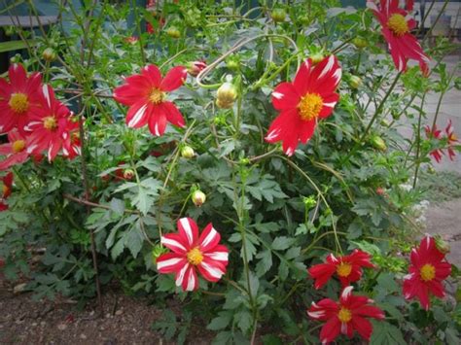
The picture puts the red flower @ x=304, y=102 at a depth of 66 centimeters.
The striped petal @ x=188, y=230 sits 69 centimeters from the camera.
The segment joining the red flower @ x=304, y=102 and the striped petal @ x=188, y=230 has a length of 15 centimeters.
